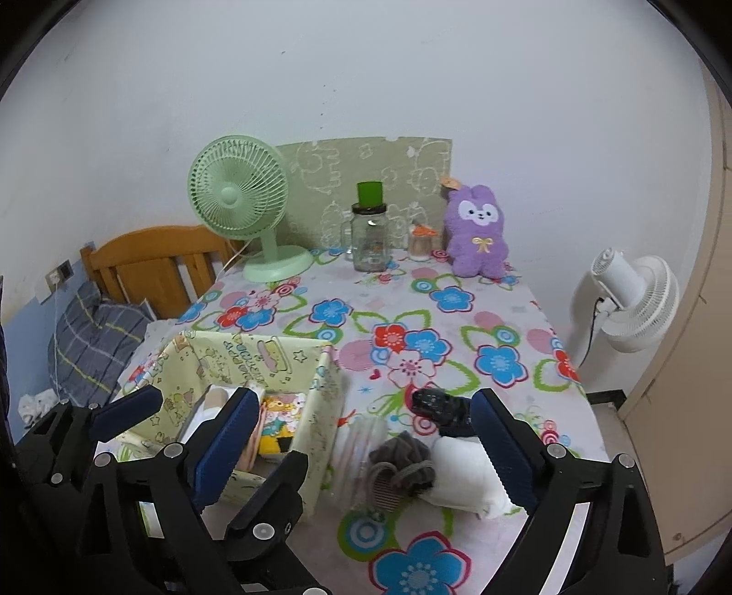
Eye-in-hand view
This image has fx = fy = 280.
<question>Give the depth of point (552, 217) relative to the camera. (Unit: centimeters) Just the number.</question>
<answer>59.4</answer>
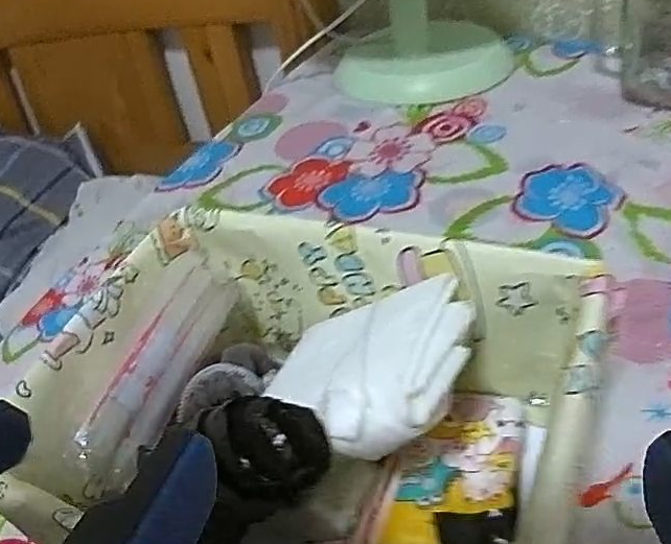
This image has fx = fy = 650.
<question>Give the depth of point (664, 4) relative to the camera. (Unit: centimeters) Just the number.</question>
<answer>42.4</answer>
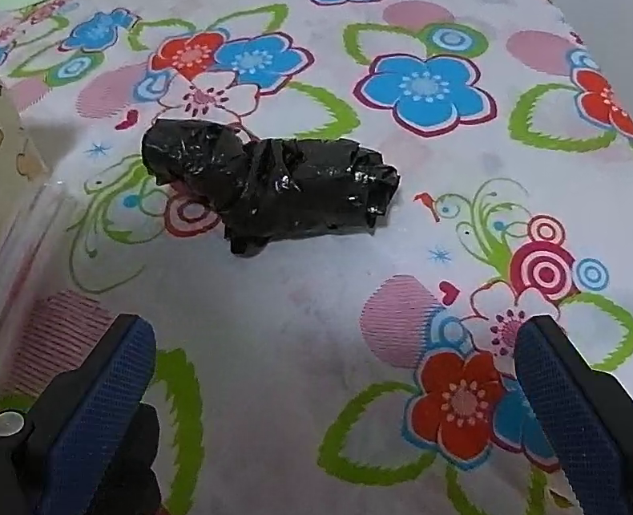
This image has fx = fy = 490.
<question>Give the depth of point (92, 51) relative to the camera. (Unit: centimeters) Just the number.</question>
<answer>34.2</answer>
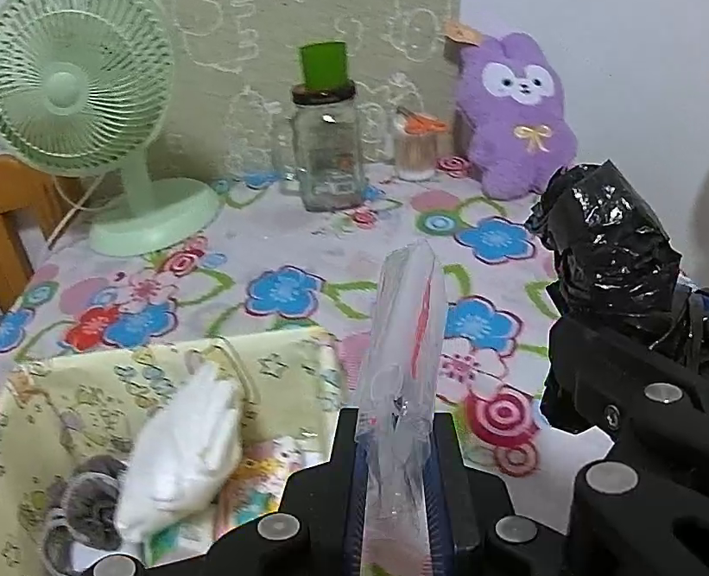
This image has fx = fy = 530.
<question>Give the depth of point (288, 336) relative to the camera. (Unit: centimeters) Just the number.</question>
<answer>28.2</answer>
